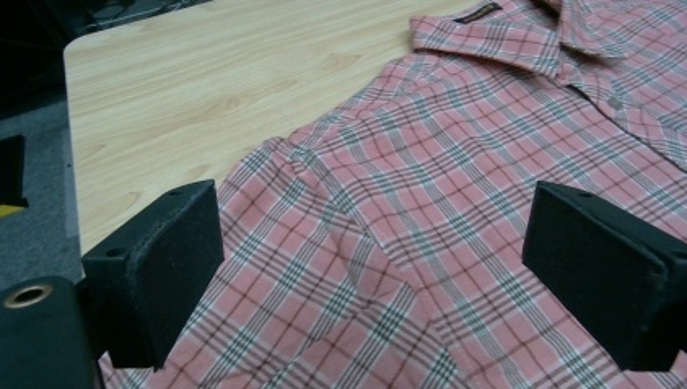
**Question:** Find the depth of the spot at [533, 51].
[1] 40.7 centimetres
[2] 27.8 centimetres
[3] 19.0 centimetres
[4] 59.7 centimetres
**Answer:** [2]

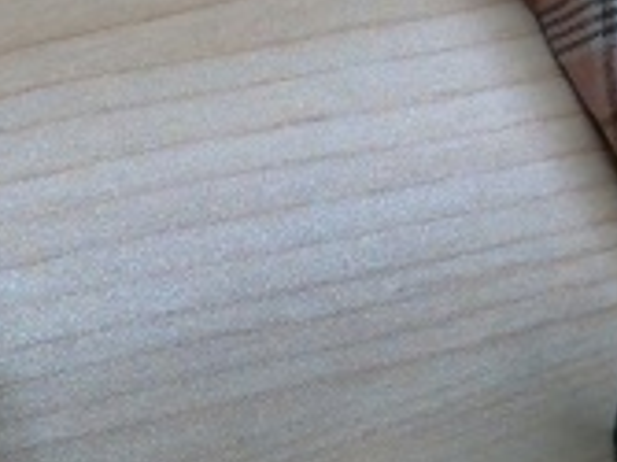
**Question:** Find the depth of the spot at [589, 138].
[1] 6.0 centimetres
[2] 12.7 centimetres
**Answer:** [2]

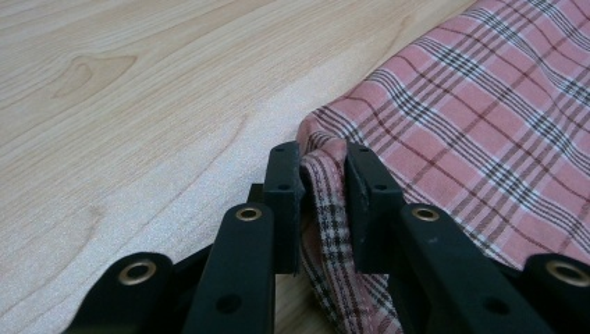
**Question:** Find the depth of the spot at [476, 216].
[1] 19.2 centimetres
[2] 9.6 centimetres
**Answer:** [2]

